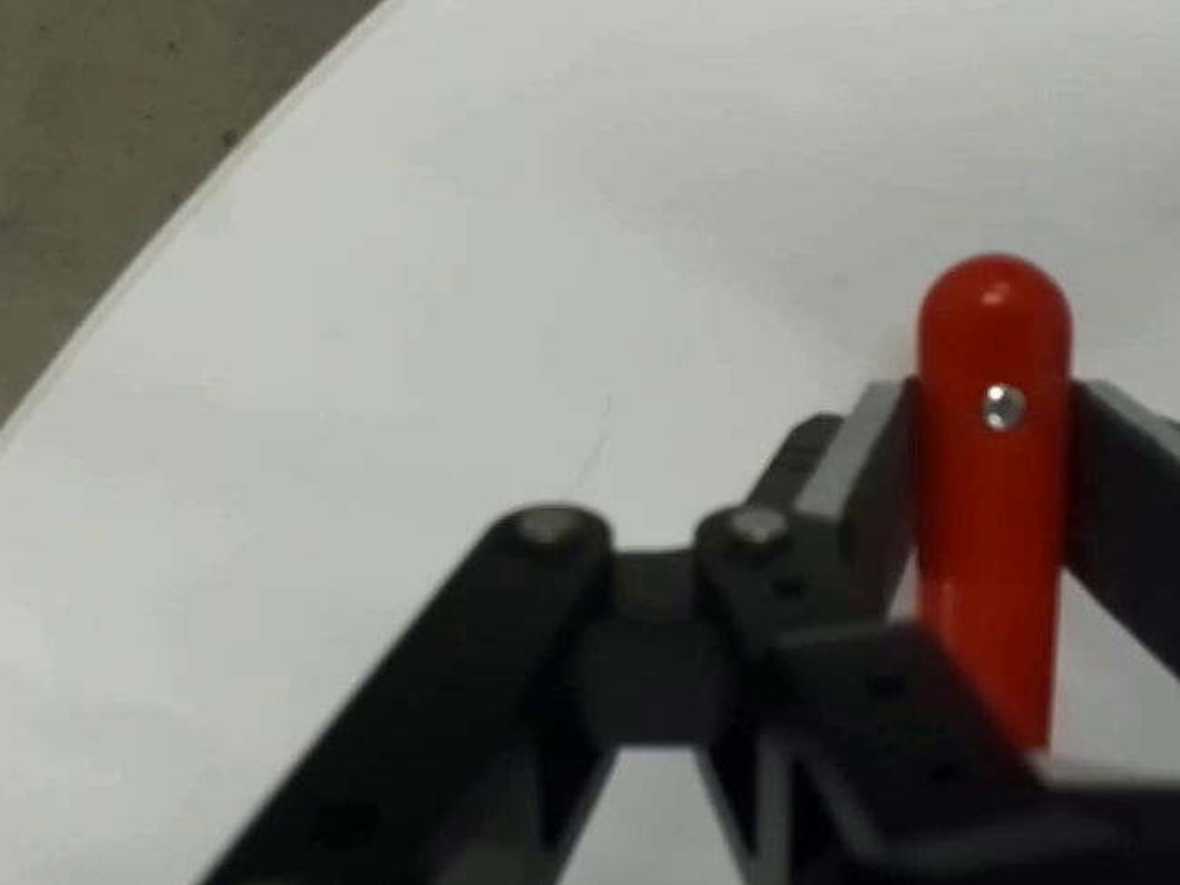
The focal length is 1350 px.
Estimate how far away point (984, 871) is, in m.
0.07
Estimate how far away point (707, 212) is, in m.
0.19
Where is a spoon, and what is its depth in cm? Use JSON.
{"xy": [995, 546], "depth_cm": 15.9}
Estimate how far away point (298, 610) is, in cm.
19.9
